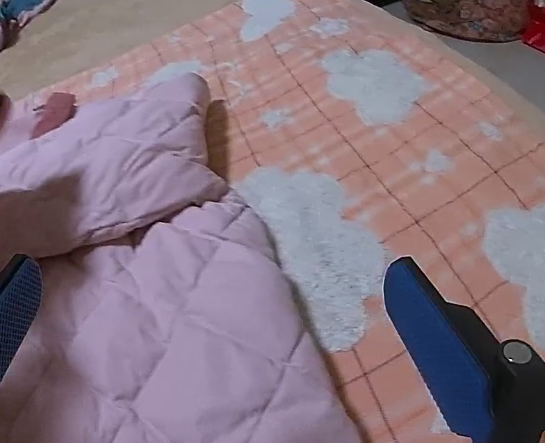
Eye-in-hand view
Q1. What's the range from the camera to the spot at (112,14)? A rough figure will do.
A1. 85 cm.

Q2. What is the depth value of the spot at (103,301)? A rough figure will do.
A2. 29 cm.

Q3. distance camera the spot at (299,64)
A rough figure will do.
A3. 49 cm.

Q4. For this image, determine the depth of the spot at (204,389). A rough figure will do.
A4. 22 cm.

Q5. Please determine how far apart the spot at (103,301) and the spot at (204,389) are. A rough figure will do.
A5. 11 cm.

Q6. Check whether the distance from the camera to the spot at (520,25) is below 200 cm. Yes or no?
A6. Yes.

